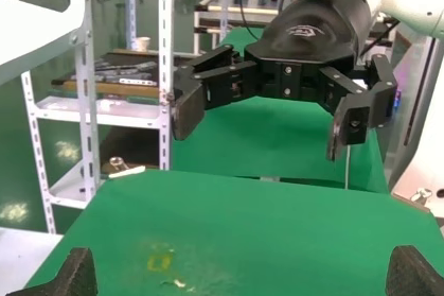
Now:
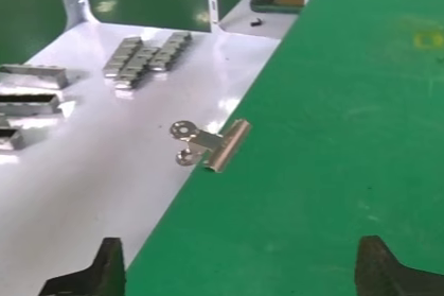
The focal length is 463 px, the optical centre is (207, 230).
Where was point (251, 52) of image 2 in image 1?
[38, 249]
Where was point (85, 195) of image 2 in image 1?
out of view
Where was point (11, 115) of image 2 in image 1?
out of view
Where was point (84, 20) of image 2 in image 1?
out of view
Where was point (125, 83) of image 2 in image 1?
out of view
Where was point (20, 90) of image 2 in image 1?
out of view
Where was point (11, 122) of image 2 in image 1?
out of view
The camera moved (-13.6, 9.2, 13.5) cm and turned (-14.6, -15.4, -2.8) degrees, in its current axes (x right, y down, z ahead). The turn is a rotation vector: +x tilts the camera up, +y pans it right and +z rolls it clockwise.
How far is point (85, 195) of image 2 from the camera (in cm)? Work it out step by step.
In image 1: out of view, so can't triangulate
Estimated depth ≈ 53.9 cm
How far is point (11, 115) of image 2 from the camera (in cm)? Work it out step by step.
In image 1: out of view, so can't triangulate
Estimated depth ≈ 66.5 cm
